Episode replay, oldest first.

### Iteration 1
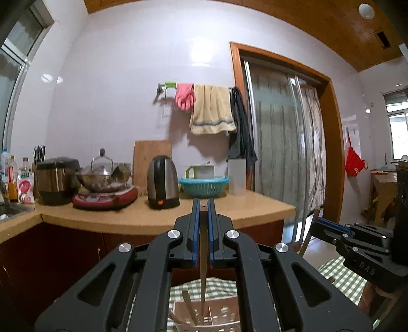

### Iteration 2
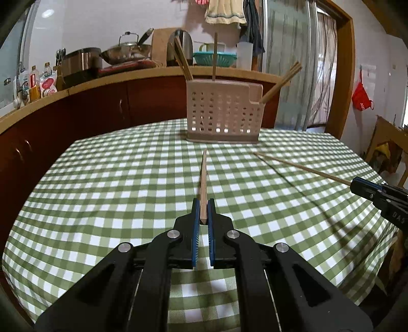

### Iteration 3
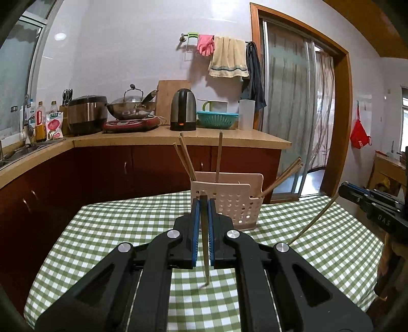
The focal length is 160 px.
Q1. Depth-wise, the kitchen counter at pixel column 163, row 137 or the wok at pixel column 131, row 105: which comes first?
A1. Of the two, the kitchen counter at pixel column 163, row 137 and the wok at pixel column 131, row 105, the one nearest the camera is the kitchen counter.

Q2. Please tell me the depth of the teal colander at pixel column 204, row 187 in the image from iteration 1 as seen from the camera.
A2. The teal colander at pixel column 204, row 187 in the image from iteration 1 sits 798 millimeters from the camera.

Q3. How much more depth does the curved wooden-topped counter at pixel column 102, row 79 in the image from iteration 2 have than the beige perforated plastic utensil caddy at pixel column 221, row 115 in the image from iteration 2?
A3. The front-to-back separation from the beige perforated plastic utensil caddy at pixel column 221, row 115 in the image from iteration 2 back to the curved wooden-topped counter at pixel column 102, row 79 in the image from iteration 2 is 188 millimeters.

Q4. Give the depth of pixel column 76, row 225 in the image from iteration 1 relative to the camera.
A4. Along the camera's viewing axis, pixel column 76, row 225 in the image from iteration 1 is 416 millimeters out.

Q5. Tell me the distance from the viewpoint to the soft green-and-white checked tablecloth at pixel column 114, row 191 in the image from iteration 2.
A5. Relative to the camera, the soft green-and-white checked tablecloth at pixel column 114, row 191 in the image from iteration 2 sits at a depth of 223 millimeters.

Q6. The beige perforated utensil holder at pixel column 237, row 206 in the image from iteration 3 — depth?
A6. The beige perforated utensil holder at pixel column 237, row 206 in the image from iteration 3 appears at a camera distance of 362 millimeters.

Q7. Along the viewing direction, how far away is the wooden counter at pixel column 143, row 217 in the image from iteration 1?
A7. The distance between the camera and the wooden counter at pixel column 143, row 217 in the image from iteration 1 comes out to 532 millimeters.

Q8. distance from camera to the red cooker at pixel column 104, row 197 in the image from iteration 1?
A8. The red cooker at pixel column 104, row 197 in the image from iteration 1 is at a depth of 588 millimeters.

